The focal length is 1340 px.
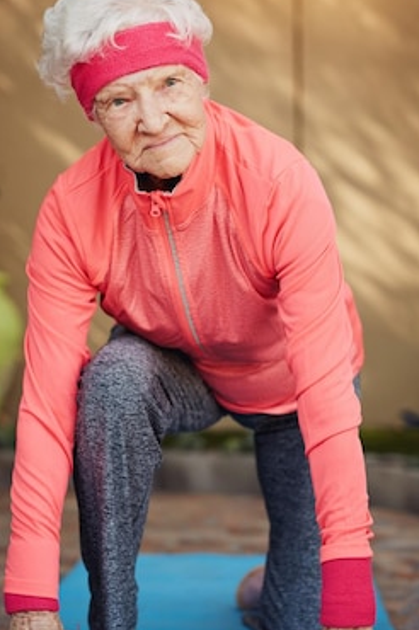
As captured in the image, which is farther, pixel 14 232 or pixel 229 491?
pixel 14 232

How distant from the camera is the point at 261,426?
261 cm

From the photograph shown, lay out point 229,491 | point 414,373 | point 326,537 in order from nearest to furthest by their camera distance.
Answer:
point 326,537
point 229,491
point 414,373

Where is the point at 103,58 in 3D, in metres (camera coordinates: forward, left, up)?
(2.04, 0.16, 0.39)

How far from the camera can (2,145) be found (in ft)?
21.2

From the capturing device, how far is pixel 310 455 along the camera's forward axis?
206 cm

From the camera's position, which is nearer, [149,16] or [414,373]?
[149,16]

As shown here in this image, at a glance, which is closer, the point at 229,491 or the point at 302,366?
the point at 302,366

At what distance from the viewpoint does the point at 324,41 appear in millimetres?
6350

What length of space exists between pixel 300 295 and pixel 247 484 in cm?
313

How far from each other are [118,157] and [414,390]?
4.30m

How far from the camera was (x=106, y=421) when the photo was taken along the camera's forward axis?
2.22 meters

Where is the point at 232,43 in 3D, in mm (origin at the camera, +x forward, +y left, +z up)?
(6389, -110, 1302)

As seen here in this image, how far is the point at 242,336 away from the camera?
2.37 m

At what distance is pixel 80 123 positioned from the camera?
6.47 m

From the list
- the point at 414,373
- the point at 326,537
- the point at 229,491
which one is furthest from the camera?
the point at 414,373

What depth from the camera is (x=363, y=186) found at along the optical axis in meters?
6.34

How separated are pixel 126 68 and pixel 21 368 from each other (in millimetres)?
4577

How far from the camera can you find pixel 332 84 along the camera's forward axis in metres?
6.36

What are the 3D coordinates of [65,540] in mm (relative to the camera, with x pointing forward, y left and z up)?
(4062, 438, -686)

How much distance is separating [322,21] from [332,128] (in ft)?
1.67

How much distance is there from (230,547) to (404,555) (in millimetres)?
510

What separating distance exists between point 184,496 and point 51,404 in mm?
3002
